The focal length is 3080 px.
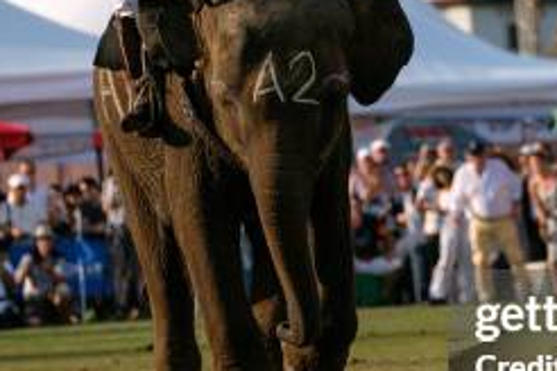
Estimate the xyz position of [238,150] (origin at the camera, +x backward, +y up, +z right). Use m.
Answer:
(-14.34, 0.16, -0.18)

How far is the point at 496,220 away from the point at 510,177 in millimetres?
526

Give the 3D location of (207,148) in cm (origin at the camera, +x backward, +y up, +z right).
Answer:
(-1473, 18, -34)

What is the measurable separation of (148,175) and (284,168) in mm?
1933

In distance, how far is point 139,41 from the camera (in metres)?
15.1

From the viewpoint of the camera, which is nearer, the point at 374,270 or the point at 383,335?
the point at 383,335

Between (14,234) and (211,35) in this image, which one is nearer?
(211,35)

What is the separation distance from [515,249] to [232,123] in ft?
63.5

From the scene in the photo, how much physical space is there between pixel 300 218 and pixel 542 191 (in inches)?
902

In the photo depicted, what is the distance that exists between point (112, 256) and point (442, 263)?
14.6 feet

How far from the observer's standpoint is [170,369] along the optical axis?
1538 cm

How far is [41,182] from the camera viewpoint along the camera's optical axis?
5344 cm

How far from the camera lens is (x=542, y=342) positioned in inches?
540

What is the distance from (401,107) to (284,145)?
32.3 m

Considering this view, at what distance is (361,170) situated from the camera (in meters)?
41.3

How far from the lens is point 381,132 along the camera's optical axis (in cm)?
5114

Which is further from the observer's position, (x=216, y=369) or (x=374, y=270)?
(x=374, y=270)

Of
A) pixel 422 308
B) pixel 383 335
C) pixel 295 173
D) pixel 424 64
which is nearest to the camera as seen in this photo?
pixel 295 173

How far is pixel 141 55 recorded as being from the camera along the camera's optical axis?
1501cm

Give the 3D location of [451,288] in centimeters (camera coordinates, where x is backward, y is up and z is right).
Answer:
(-3573, -120, 201)

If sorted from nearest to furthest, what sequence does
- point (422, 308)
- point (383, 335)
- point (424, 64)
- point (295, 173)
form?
point (295, 173), point (383, 335), point (422, 308), point (424, 64)

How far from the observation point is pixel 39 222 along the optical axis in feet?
125

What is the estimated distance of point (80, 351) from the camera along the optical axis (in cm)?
2556
